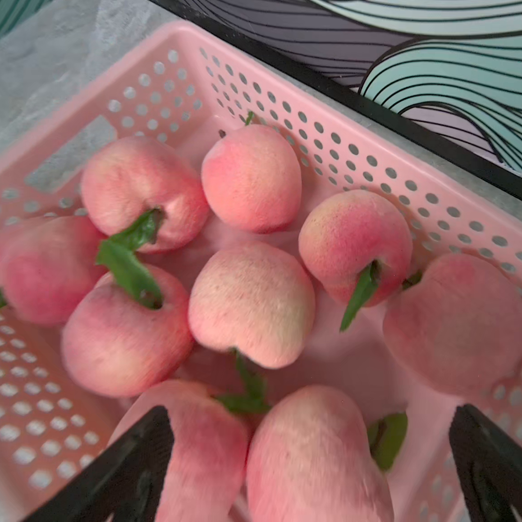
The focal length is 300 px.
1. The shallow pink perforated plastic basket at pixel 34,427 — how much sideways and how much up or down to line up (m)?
Left 0.148 metres, down 0.067 metres
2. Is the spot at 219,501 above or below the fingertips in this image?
Below
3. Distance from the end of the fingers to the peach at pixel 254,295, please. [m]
Roughly 0.087 metres
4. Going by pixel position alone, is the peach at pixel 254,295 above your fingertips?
Yes
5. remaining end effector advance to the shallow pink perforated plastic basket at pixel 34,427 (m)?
Roughly 0.043 metres
